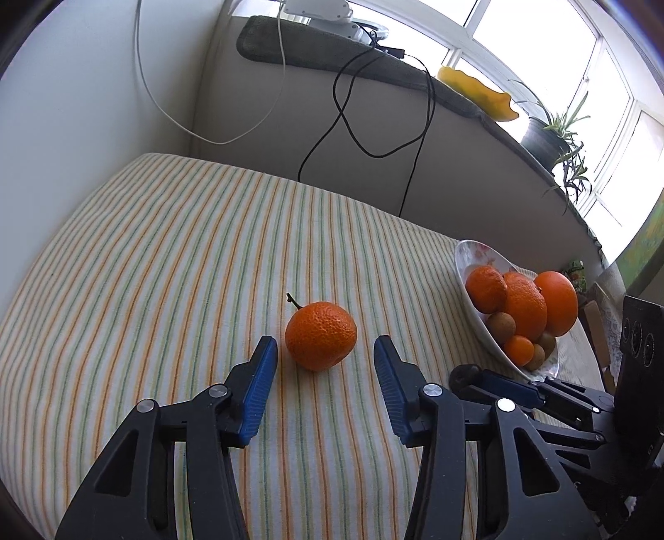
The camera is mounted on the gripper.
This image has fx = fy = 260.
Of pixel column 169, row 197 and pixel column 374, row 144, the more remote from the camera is pixel column 374, row 144.
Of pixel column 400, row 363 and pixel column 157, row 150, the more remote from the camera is pixel column 157, row 150.
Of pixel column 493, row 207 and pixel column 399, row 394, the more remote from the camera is pixel column 493, row 207.
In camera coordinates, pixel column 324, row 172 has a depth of 16.6 inches.
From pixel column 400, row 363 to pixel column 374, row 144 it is 15.4 inches.
